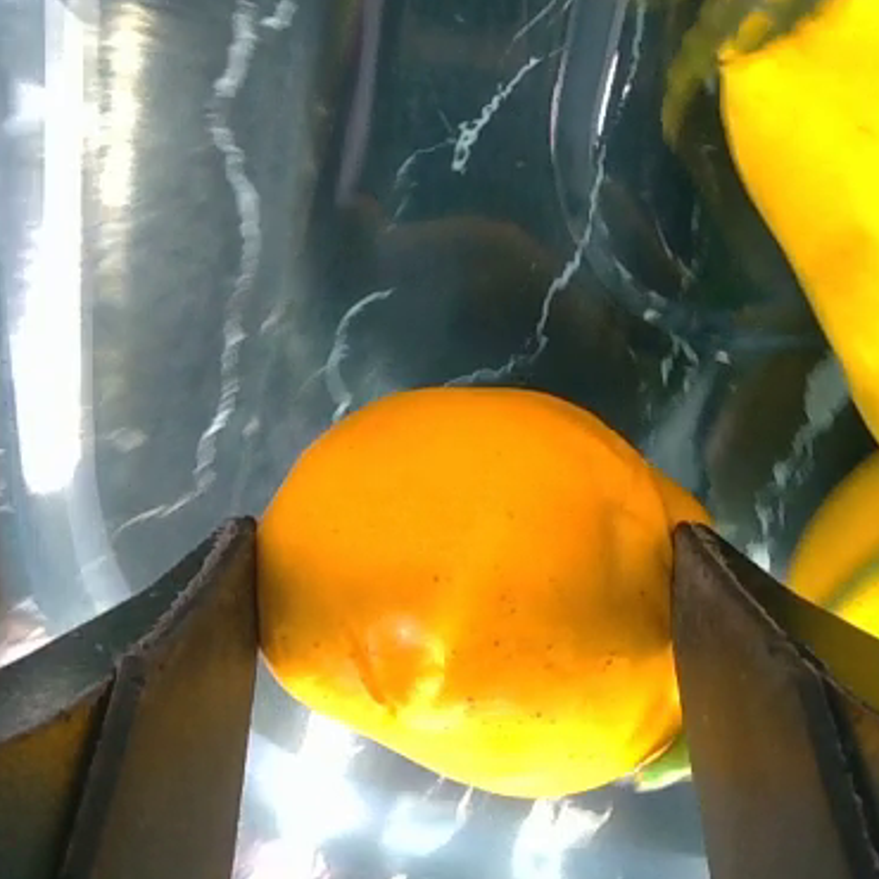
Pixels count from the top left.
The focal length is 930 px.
The true width of the orange fruit at pixel (464,547) is 5.9 cm.
